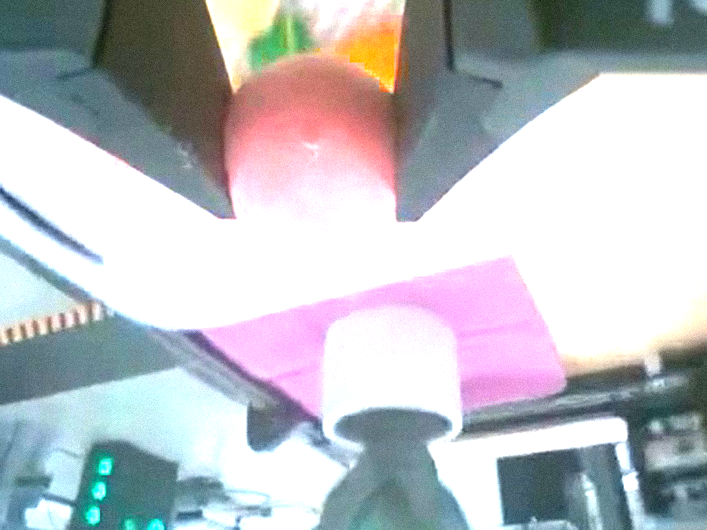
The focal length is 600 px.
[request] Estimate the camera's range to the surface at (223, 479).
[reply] 372.1 centimeters
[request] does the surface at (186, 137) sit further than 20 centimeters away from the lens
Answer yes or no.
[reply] No
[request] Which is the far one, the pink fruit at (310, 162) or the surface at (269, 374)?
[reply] The surface at (269, 374)
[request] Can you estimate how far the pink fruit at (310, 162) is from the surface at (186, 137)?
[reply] 2.2 centimeters
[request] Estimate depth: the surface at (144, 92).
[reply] 7.0 centimeters
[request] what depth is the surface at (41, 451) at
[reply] 325.4 centimeters
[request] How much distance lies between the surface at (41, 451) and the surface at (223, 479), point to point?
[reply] 104.7 centimeters
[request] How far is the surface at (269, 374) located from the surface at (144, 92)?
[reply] 43.3 centimeters
